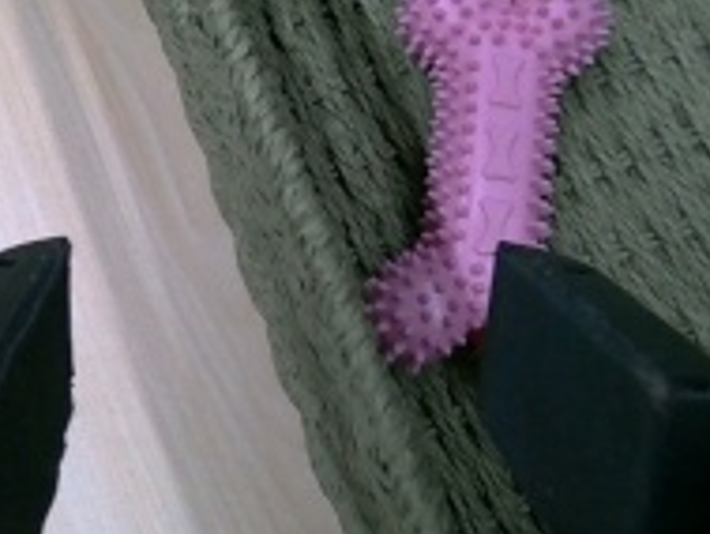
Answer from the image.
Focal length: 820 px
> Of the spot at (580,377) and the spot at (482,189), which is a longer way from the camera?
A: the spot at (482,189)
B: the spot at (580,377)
A
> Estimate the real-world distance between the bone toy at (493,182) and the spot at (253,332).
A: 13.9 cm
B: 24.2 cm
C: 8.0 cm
C
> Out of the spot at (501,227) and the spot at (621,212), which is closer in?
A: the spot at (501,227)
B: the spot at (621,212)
A
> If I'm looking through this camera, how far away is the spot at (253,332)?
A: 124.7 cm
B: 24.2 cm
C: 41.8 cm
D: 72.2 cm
B
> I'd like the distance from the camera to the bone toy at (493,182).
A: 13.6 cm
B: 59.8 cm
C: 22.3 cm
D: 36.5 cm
C
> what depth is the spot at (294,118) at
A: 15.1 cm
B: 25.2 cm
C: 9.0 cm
B
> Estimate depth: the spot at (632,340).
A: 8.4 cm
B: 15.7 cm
A
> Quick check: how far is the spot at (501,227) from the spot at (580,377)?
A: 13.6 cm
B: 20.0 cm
A
